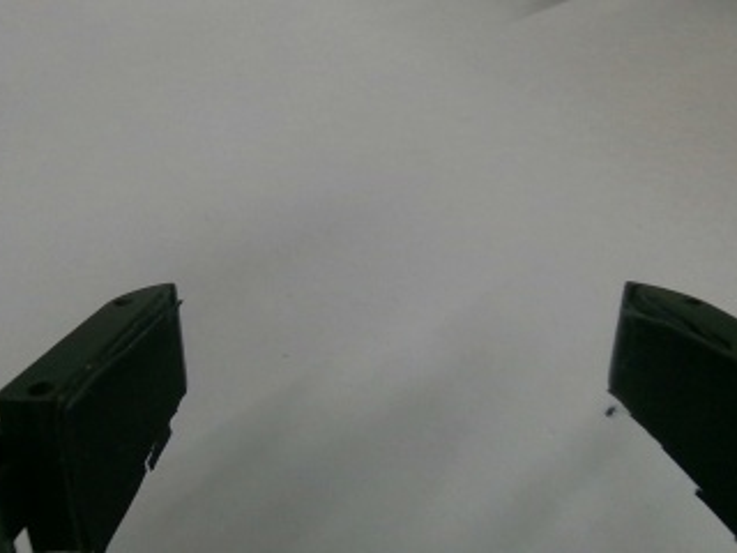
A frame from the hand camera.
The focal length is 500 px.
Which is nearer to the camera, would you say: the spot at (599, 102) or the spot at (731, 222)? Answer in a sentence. Depth-wise, of the spot at (599, 102) and the spot at (731, 222), the nearer is the spot at (731, 222).
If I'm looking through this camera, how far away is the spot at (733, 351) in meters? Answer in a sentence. The distance between the lens and the spot at (733, 351) is 0.071 metres.
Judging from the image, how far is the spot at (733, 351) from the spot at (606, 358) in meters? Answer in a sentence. A string stretched from the spot at (733, 351) to the spot at (606, 358) would measure 0.078 metres.
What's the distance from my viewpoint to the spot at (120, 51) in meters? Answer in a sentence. The depth at the spot at (120, 51) is 0.220 metres.
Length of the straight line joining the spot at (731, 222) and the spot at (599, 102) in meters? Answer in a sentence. The distance from the spot at (731, 222) to the spot at (599, 102) is 0.073 metres.
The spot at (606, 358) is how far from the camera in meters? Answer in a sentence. The depth of the spot at (606, 358) is 0.146 metres.
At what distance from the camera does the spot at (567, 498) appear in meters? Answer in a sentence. From where the picture was taken, the spot at (567, 498) is about 0.122 metres away.
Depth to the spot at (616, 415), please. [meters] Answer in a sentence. In camera coordinates, the spot at (616, 415) has a depth of 0.136 metres.
